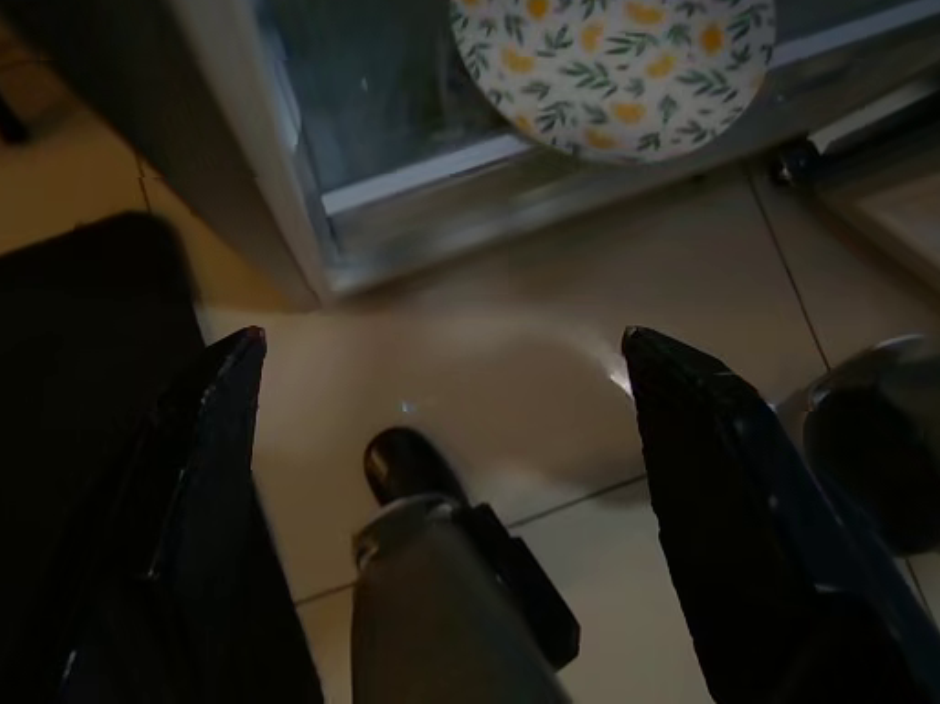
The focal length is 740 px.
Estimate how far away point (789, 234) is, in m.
0.629
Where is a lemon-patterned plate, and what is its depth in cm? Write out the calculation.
Location: (613, 8)
Edge pixels: (450, 10), (772, 10)
Span in pixels = 772 - 450 = 322 px
Actual span ≈ 14.5 cm
Distance = focal length * actual span / span in pixels = 740 * 14.5 / 322 = 33.3 cm
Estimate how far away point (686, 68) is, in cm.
32.8
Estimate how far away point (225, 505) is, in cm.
8.6
